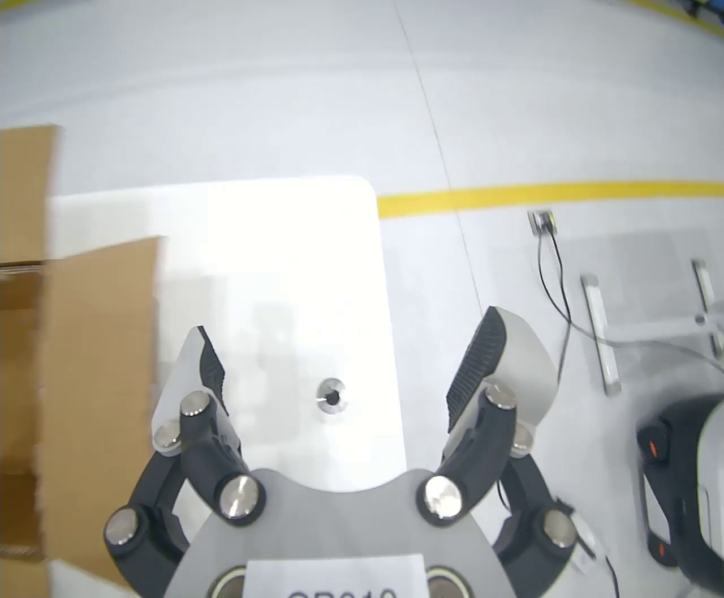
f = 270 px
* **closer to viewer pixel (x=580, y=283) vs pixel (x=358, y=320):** Pixel (x=358, y=320)
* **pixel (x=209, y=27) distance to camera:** 119.5 centimetres
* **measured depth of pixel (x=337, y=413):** 36.3 centimetres
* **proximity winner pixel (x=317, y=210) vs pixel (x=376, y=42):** Pixel (x=317, y=210)
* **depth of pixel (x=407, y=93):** 123.7 centimetres
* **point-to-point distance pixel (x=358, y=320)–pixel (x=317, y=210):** 17.3 centimetres
